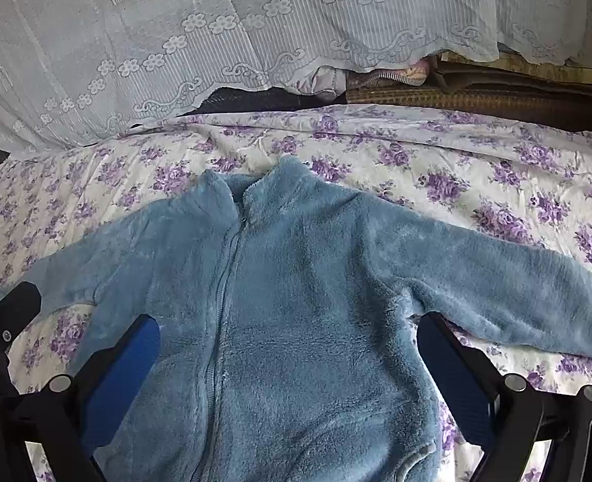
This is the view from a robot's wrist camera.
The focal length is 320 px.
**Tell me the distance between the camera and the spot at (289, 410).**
Around 0.231 meters

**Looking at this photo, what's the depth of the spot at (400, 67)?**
Around 0.493 meters

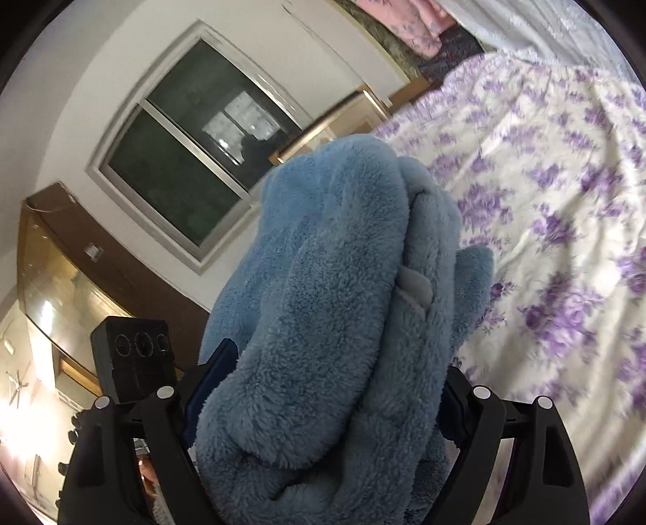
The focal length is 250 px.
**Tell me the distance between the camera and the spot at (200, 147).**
Around 1.213 meters

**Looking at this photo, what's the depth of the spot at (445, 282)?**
Around 0.070 meters

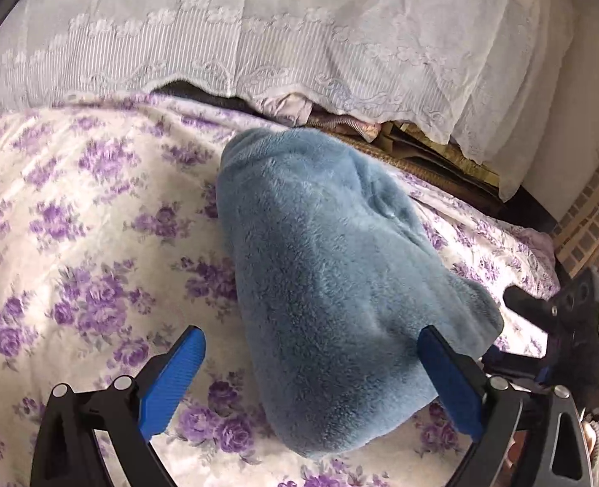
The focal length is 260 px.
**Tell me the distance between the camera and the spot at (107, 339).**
Around 0.122 meters

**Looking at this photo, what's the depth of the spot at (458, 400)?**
Around 0.063 meters

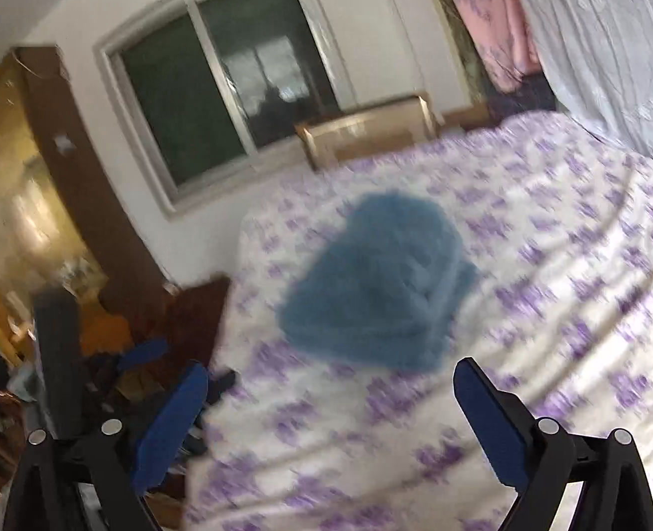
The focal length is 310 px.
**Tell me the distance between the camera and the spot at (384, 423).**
Around 0.223 meters

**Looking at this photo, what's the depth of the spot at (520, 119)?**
Around 0.710 meters

